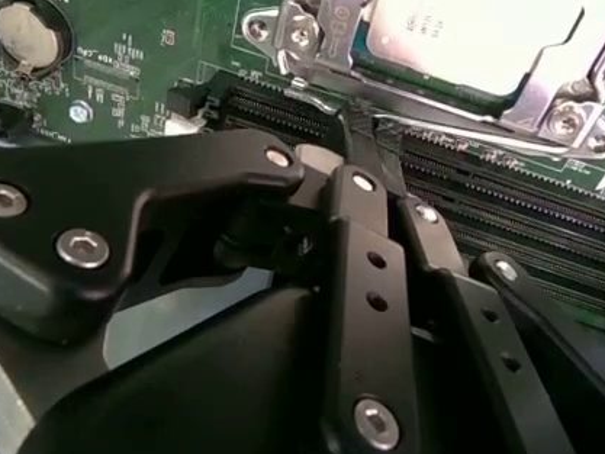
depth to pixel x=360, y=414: 6.5 centimeters
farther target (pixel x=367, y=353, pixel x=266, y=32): pixel x=266, y=32
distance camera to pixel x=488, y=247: 17.5 centimeters
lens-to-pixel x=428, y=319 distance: 10.1 centimeters
